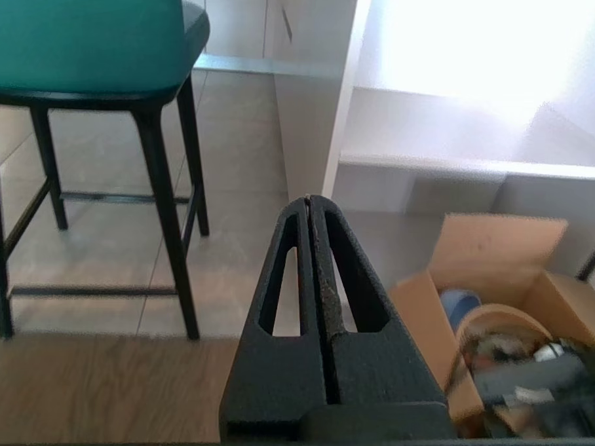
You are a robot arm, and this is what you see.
Q1. Point (69,160) vs point (118,89), which is nearer the lens?
A1. point (118,89)

Q2. Depth-wise, point (441,119) or point (419,238): which comes first?
A2. point (441,119)

Q3. Of point (444,137) and point (205,104), which is a longer way from the camera?
A3. point (205,104)

Q4. Checking: how far is point (169,45) from my camera right now? A rough figure will do.
A4. ~60 cm

Q5. how far point (419,238) from point (441,119)
A rough figure will do.
A5. ~37 cm

